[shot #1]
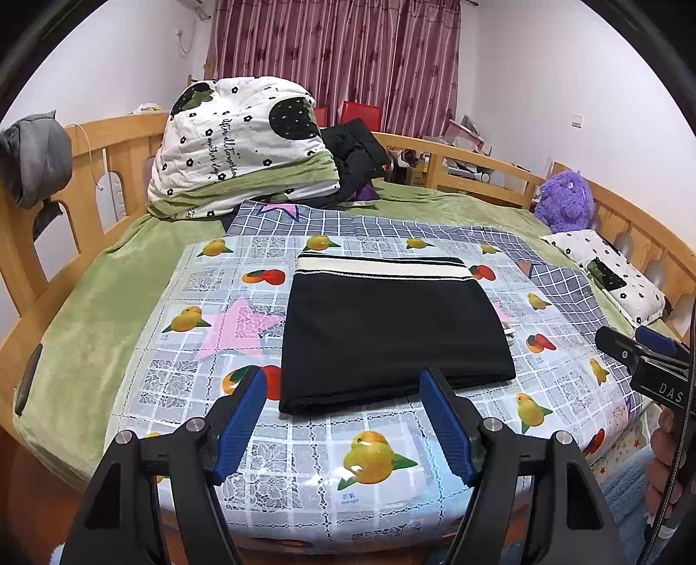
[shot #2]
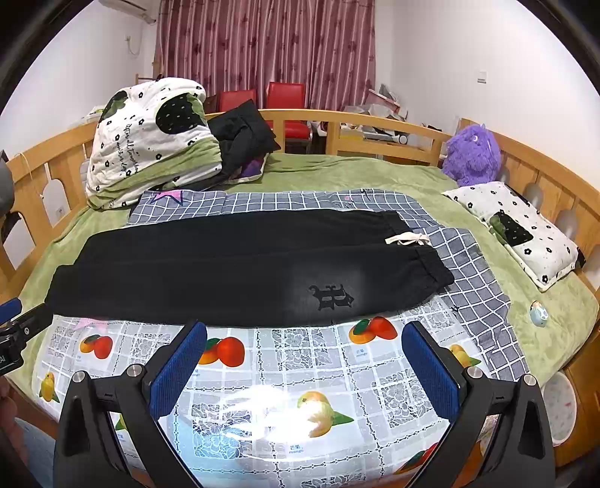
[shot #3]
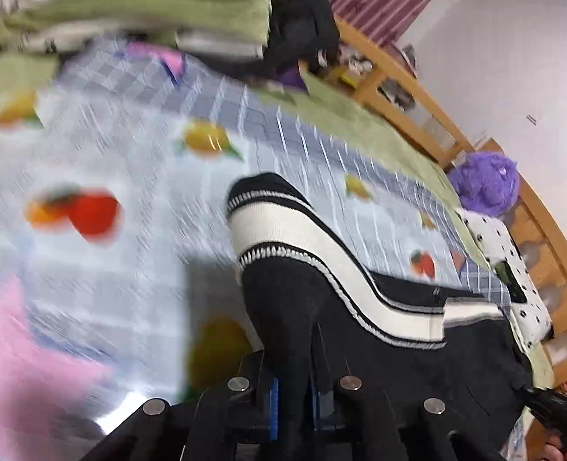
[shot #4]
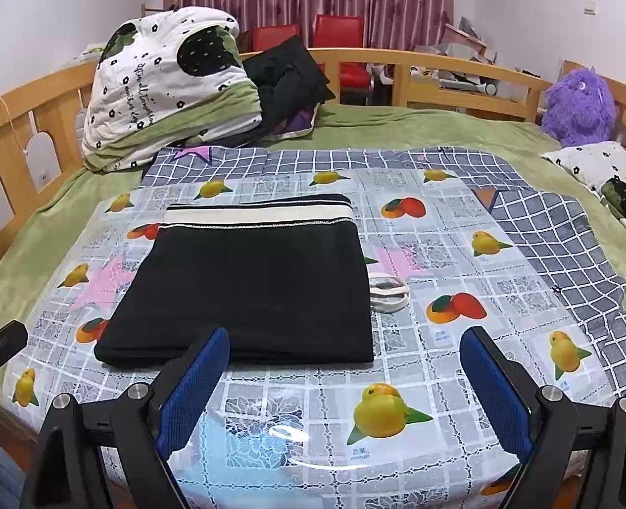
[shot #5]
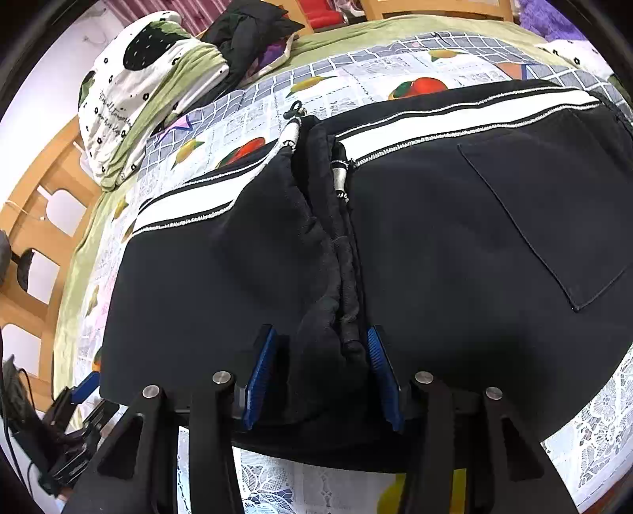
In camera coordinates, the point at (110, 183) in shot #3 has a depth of 20.1 cm.
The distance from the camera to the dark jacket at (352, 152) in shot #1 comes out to 83.6 cm.
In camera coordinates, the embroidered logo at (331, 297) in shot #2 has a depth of 37.5 cm.
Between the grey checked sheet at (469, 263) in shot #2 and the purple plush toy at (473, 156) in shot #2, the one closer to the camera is the grey checked sheet.
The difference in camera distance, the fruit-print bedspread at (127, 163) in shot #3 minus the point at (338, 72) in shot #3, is -128.9 cm.
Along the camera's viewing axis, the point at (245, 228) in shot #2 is 53.0 cm out.
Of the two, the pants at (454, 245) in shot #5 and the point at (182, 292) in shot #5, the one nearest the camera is the pants at (454, 245) in shot #5.
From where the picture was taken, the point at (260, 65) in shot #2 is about 167.5 cm away.
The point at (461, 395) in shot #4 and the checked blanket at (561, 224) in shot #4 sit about 42.7 cm from each other.
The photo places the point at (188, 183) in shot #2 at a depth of 68.6 cm.
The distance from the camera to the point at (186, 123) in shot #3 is 29.4 cm.
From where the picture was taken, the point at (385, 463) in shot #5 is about 8.8 cm away.
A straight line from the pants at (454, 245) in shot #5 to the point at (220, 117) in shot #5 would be 51.1 cm long.
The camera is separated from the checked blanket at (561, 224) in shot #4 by 44.5 cm.
